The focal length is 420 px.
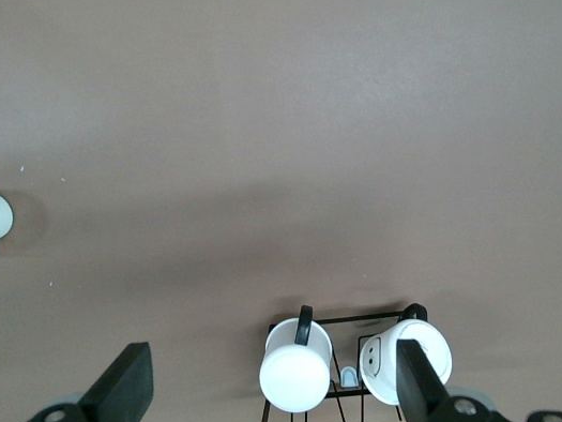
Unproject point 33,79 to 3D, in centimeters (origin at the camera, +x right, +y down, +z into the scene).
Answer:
(-36.1, -19.2, 61.3)

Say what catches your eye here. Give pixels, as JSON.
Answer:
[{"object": "black wire rack", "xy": [343, 381]}]

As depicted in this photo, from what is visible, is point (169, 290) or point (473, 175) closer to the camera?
point (473, 175)

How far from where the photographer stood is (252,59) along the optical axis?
0.58m

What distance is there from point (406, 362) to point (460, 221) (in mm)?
524

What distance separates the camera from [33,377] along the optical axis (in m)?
0.72

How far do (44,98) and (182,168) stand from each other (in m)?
0.23

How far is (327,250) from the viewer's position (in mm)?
632

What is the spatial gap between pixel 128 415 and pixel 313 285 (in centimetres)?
52.4

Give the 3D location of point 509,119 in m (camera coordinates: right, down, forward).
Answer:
(0.325, -0.130, 0.566)

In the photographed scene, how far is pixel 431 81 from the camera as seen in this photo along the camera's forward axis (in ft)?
1.85

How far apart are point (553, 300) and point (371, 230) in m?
0.30

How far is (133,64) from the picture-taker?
0.60 metres

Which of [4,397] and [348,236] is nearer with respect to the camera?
[348,236]

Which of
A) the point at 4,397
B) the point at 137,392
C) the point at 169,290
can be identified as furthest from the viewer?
the point at 4,397

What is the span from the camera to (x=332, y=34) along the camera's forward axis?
56.3cm

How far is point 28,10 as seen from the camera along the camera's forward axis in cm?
59.2

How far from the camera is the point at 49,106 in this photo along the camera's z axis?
0.62m
